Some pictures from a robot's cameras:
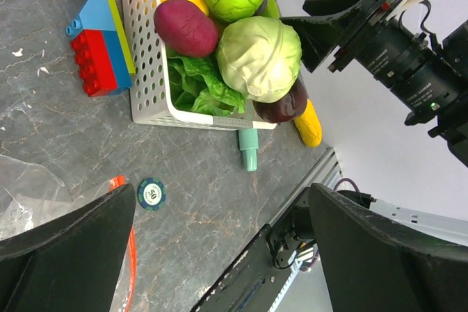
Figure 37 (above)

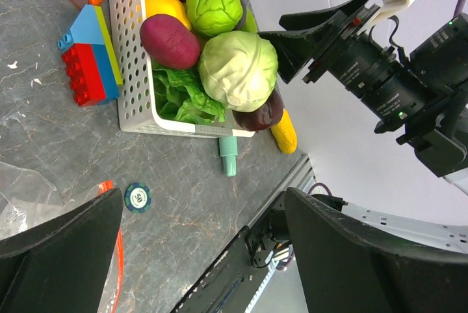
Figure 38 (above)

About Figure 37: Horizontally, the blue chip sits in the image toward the left.
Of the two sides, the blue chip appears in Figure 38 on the left.
